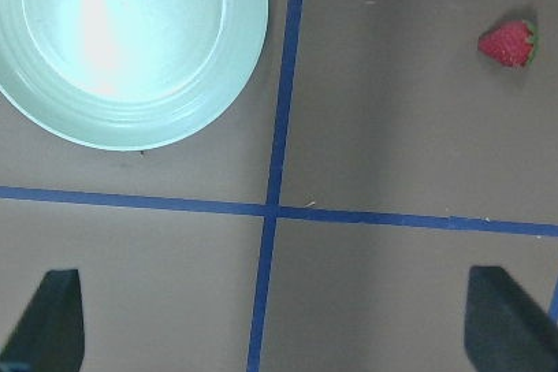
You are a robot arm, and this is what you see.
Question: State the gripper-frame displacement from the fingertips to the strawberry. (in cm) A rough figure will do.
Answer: 17 centimeters right / 4 centimeters up / 28 centimeters forward.

